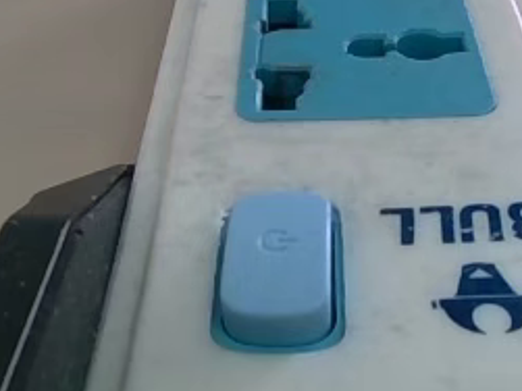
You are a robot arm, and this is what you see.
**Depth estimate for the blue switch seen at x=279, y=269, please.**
77 mm

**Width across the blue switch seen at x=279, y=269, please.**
12 mm

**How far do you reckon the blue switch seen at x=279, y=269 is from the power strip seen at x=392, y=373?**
14 mm

